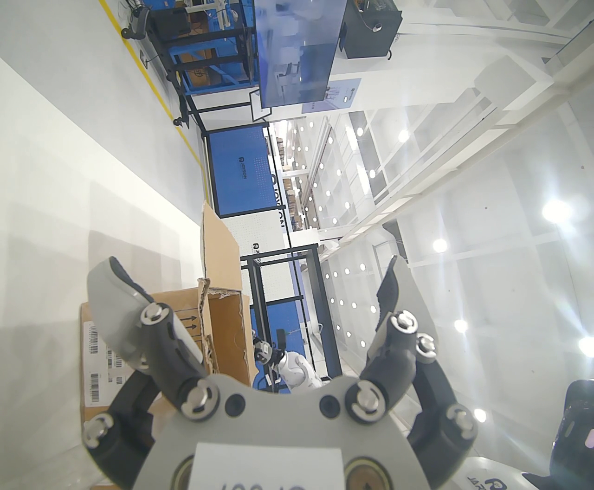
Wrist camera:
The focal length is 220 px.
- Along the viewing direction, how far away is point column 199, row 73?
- It's roughly 2.708 m from the lens.
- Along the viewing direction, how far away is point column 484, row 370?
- It's roughly 4.255 m from the lens.
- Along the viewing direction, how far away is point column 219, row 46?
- It's roughly 2.273 m from the lens.
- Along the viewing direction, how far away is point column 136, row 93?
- It's roughly 1.700 m from the lens.
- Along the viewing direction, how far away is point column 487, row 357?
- It's roughly 4.224 m from the lens.
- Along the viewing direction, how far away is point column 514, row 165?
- It's roughly 4.318 m from the lens.
